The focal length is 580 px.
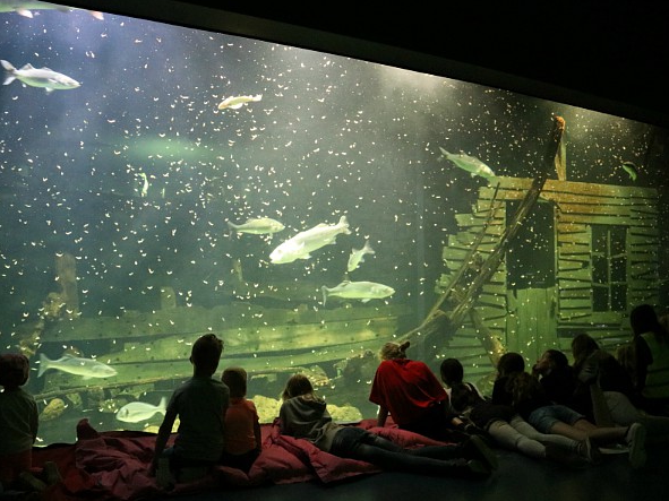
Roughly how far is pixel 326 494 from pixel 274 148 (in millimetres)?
11365

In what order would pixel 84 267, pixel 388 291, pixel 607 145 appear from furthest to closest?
1. pixel 84 267
2. pixel 607 145
3. pixel 388 291

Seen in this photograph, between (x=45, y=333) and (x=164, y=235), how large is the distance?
4.45m

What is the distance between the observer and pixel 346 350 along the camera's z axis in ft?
35.2

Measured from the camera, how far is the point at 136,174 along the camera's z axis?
11240mm

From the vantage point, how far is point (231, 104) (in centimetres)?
826

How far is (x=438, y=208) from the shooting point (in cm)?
1037

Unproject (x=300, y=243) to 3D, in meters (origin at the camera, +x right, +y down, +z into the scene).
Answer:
(-0.52, -0.10, 8.80)

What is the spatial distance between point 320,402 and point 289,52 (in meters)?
9.72

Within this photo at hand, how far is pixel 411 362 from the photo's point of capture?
4849 mm

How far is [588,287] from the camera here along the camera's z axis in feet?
33.1

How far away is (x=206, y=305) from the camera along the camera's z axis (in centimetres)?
1137

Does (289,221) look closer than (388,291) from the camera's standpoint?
No

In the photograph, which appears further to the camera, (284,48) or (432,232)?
(284,48)

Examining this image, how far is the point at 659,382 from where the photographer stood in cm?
531

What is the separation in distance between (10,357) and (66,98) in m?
10.6

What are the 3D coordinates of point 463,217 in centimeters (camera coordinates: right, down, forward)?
(229, -58, 1031)

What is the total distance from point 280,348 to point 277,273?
2.14 meters

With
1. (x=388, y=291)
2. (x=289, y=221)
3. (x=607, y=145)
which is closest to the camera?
(x=388, y=291)

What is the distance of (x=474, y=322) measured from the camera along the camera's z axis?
33.1 ft

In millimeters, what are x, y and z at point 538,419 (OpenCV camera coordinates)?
(1635, 1353, 4660)

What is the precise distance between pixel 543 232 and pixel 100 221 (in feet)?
37.8

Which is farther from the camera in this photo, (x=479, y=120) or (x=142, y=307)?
(x=142, y=307)
